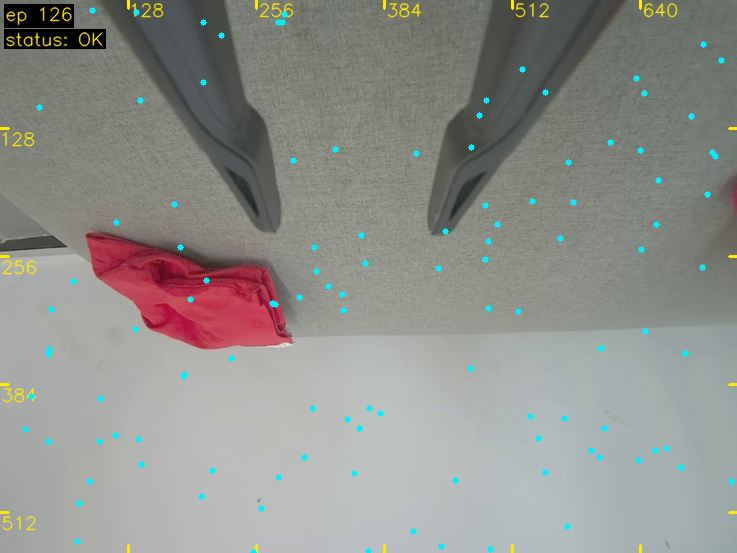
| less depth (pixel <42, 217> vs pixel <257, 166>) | pixel <257, 166> |
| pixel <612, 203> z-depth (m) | 0.243 |
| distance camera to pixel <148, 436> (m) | 0.622 |
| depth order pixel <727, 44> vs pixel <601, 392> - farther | pixel <601, 392> |
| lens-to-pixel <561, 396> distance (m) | 0.594 |
